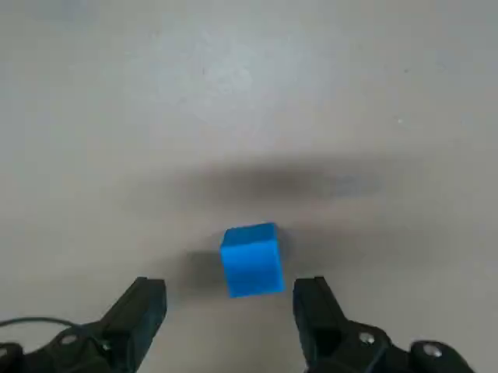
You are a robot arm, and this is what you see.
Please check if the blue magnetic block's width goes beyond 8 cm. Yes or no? No.
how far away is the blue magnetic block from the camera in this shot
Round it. Roughly 18 cm.
